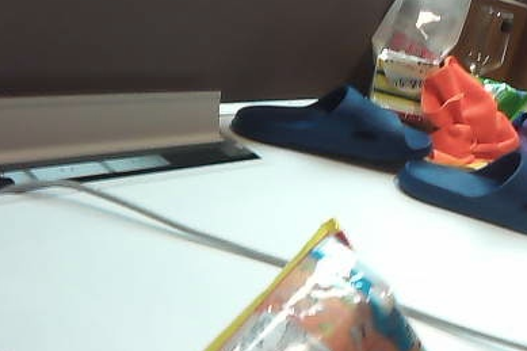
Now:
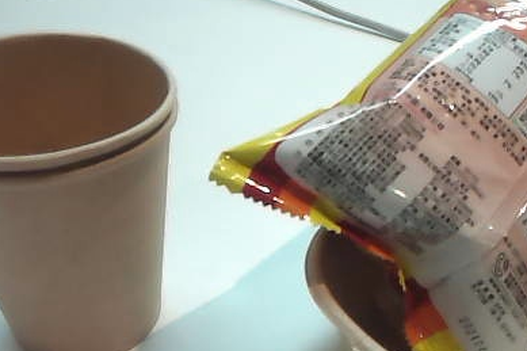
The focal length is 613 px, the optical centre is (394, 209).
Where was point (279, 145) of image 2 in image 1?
out of view
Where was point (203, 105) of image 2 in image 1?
[55, 340]
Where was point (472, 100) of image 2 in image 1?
out of view
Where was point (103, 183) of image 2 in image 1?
out of view
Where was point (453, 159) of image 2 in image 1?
out of view
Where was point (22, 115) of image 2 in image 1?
out of view
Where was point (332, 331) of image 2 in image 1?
out of view
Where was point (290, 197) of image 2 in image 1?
out of view
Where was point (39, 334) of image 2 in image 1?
out of view
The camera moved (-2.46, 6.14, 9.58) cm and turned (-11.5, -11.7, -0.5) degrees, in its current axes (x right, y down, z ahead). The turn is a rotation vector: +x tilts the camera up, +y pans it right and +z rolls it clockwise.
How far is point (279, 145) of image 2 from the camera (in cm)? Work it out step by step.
Match in image 1: out of view, so can't triangulate
Estimated depth ≈ 19.2 cm
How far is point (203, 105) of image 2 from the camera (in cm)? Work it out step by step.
Match in image 1: (55, 340)
Lens distortion: small
With the camera's turn undone = (55, 340) rotated by (11.5, 11.7, 0.5) degrees = (208, 207)
Parallax in y = 207 − 105 = 102 px
Pixels from centre = 207 − 209 = -2 px
Depth = (focal length × move down − pixels from centre × move ahead) / parallax = (613 × 6.14 − (-2) × 9.58) / 102 = (3763.82 − (-19.16)) / 102 = 3782.98 / 102 = 37.1 cm
